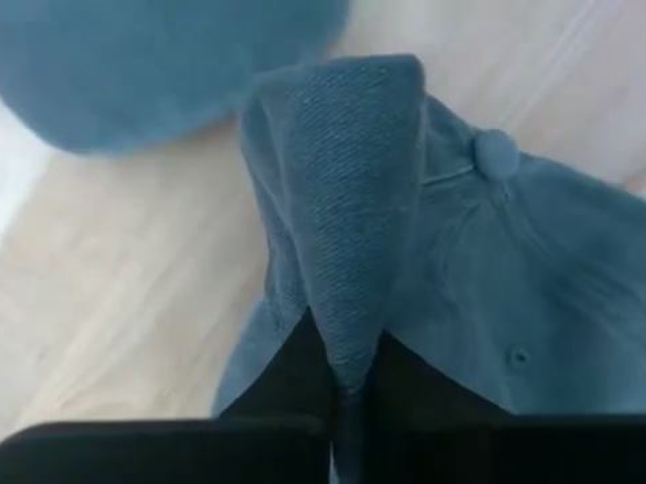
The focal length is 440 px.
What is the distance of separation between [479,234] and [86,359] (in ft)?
0.564

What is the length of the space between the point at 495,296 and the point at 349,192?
0.091m

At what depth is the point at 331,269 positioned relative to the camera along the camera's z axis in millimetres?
86

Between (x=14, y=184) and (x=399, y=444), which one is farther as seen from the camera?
(x=14, y=184)

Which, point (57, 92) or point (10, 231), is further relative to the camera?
point (10, 231)

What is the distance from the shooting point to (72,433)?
33mm

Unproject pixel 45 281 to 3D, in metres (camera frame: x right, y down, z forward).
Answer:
(-0.119, 0.017, 0.176)

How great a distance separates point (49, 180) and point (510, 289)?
0.179 metres

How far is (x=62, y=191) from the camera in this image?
167mm

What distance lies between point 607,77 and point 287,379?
0.554ft

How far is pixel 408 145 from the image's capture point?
3.56 inches

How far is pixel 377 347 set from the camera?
8.2 centimetres

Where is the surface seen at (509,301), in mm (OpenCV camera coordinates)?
(64, 21, 156)

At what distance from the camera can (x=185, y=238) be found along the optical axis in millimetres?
174

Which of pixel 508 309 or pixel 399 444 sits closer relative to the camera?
pixel 399 444

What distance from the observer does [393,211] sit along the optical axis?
0.089m

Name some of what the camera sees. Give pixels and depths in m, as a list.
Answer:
- blue-grey hat [499,270]: 0.156 m

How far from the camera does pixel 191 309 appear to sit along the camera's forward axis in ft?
0.599
